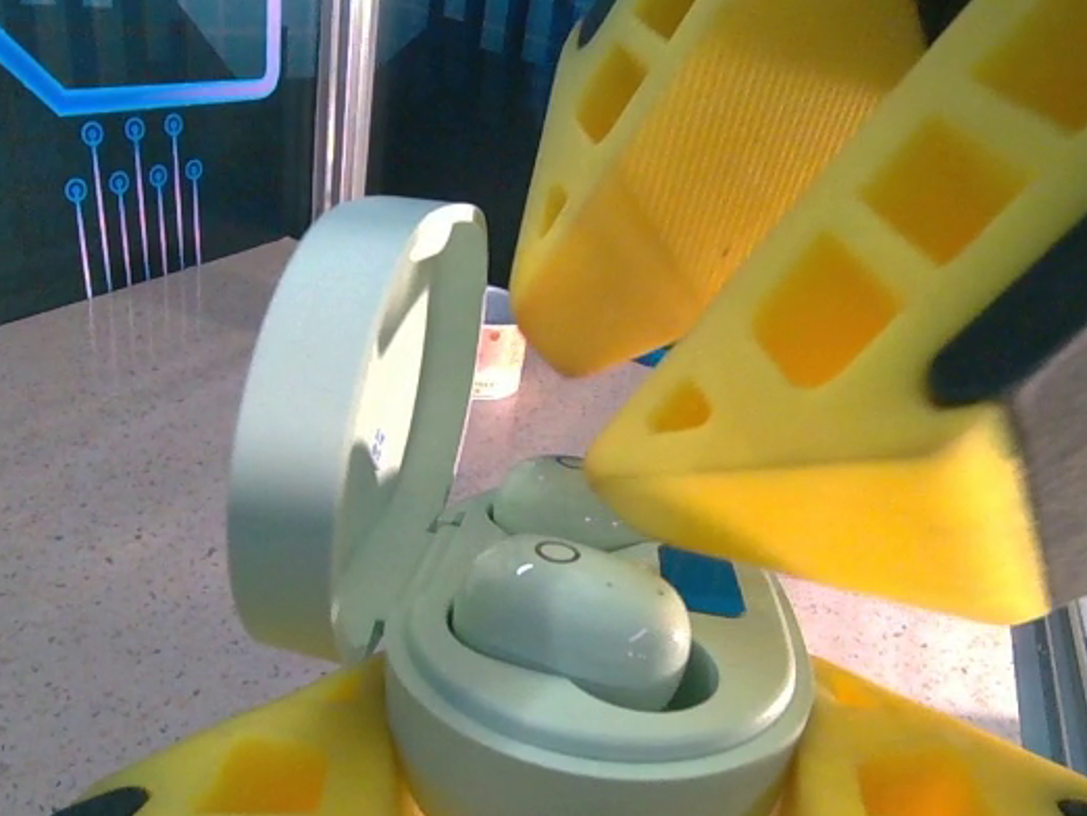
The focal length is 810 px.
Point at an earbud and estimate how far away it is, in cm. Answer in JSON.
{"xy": [546, 604], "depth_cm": 6.8}
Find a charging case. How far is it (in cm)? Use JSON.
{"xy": [577, 796], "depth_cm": 5.9}
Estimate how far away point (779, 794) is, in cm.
6.9
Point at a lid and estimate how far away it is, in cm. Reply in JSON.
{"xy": [309, 413], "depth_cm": 5.5}
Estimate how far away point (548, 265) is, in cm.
9.1
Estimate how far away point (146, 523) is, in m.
0.431
